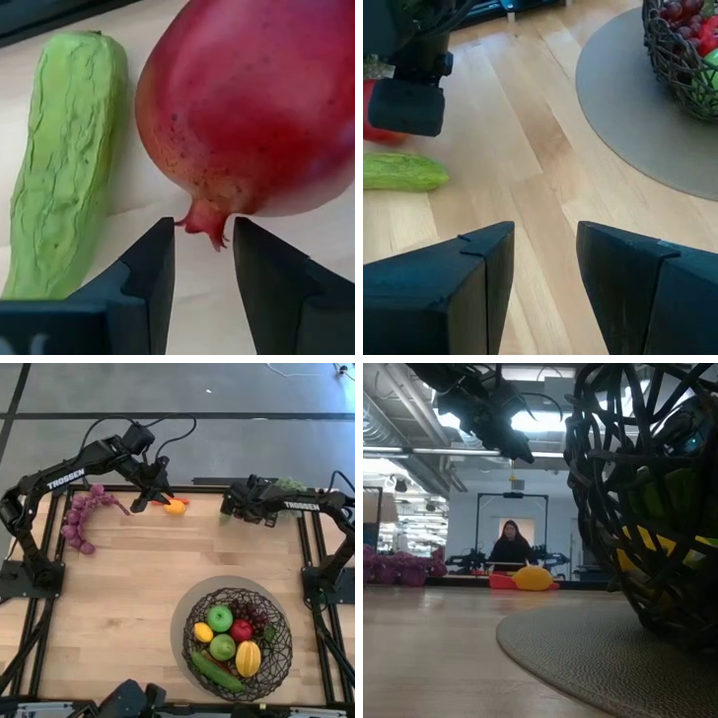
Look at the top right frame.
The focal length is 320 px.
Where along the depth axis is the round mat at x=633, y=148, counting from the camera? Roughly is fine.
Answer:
Roughly 41 cm
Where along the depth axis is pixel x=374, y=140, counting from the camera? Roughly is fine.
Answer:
Roughly 40 cm
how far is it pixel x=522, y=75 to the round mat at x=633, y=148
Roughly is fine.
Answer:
Roughly 20 cm
